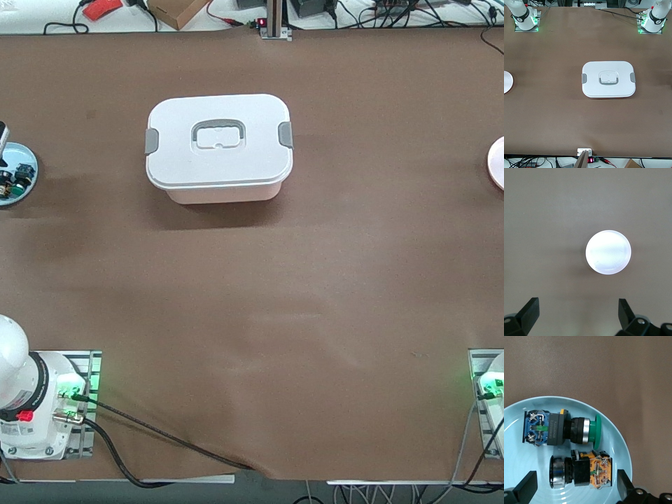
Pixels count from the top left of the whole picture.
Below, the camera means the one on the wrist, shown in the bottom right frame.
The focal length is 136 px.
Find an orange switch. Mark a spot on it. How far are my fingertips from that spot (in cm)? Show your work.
Where the fingertips would meet: at (577, 472), depth: about 16.4 cm
Orange switch: at (583, 472), depth: about 14.2 cm
Forward = object depth - fingertip depth = 14.2 - 16.4 = -2.2 cm
Right of the fingertips: about 0.8 cm
Down from the fingertips: about -0.8 cm
Distance = sqrt(forward^2 + right^2 + down^2) = sqrt((-2.2)^2 + 0.8^2 + (-0.8)^2) = 2.5 cm
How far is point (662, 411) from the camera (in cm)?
17.8
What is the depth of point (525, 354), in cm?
15.9
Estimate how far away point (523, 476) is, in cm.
16.7
